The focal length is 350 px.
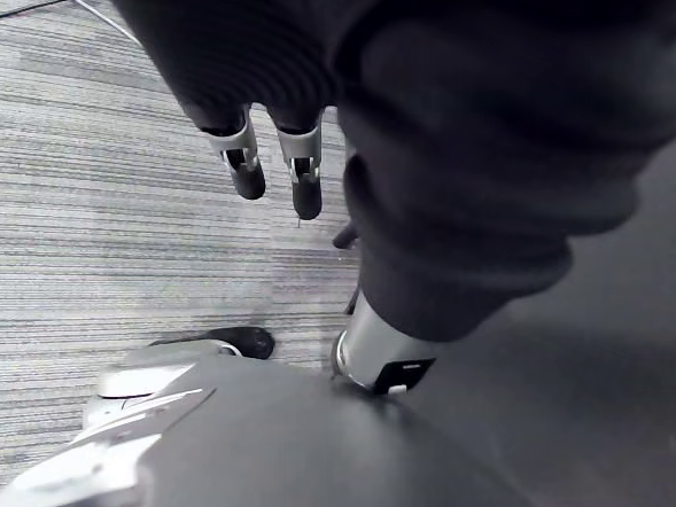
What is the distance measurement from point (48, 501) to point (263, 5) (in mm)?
142

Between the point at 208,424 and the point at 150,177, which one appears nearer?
the point at 208,424

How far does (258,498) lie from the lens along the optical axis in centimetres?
7.6

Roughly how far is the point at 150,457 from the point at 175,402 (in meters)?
0.06

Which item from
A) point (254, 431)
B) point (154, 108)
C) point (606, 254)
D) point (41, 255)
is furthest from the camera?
point (154, 108)

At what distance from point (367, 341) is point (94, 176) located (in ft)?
1.96

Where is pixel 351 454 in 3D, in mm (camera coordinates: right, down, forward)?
(4, 53, 91)

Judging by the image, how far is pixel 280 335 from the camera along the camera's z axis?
59.7 cm

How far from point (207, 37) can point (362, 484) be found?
0.10 m

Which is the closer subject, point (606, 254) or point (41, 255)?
point (606, 254)

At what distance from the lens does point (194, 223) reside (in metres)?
0.58

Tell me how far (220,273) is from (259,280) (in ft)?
0.21

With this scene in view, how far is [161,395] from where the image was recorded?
0.648 feet

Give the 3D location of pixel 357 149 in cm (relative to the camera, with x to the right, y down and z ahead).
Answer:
(0.4, -2.0, 6.8)

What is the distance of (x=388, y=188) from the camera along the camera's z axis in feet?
0.22

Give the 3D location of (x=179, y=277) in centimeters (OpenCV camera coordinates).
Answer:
(-25.2, 3.8, 55.9)

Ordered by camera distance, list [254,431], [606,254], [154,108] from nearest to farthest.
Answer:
1. [254,431]
2. [606,254]
3. [154,108]

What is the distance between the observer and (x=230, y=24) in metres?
0.07

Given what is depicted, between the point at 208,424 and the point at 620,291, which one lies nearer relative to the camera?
the point at 208,424

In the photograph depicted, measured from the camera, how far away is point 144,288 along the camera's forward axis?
53.8 centimetres

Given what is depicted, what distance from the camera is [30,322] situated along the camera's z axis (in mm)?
481

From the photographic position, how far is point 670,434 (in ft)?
0.49

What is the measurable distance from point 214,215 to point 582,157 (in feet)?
1.97
